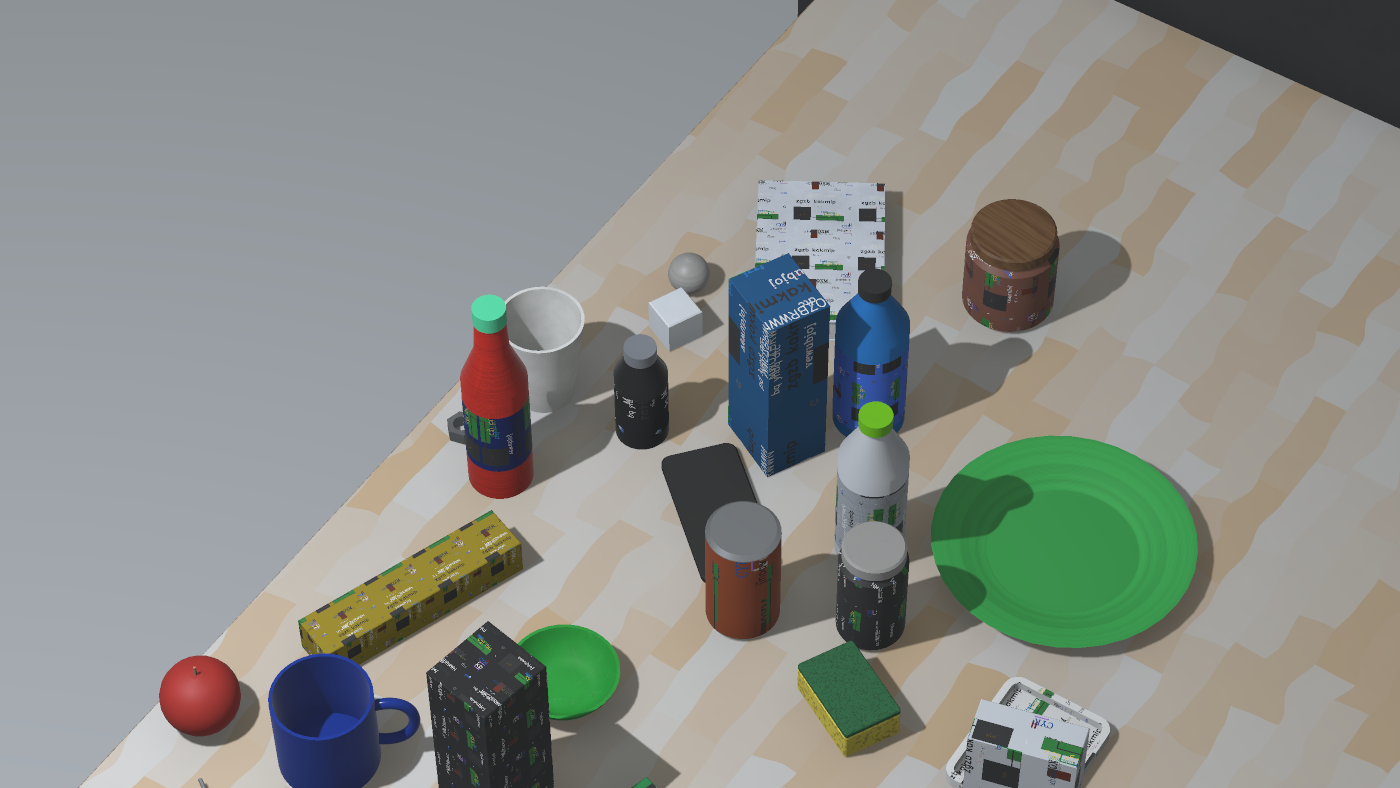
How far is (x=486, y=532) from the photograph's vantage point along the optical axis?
3.20 metres

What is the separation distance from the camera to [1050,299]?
338.5 cm

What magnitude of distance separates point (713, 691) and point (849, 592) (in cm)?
15.0

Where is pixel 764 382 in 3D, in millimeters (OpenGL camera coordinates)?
(57, 10, -3190)

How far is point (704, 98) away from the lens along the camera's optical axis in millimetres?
4742

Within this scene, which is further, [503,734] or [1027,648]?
[1027,648]

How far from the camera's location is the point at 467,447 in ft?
10.64

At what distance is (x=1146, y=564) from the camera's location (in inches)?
126.49

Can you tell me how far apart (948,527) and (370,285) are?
147.8 centimetres

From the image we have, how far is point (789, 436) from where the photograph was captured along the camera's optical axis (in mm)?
3257

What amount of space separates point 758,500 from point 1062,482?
0.909 feet

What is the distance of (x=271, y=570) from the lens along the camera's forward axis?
4.25 metres

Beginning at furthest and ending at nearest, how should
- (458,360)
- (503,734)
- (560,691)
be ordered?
1. (458,360)
2. (560,691)
3. (503,734)

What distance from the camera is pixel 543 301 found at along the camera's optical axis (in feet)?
10.86

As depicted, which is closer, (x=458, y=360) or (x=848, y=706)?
(x=848, y=706)

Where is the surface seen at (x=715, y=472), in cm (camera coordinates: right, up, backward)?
(1.4, -7.2, -327.9)

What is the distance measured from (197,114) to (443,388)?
582 millimetres

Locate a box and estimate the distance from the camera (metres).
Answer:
(414, 591), 3.156 metres
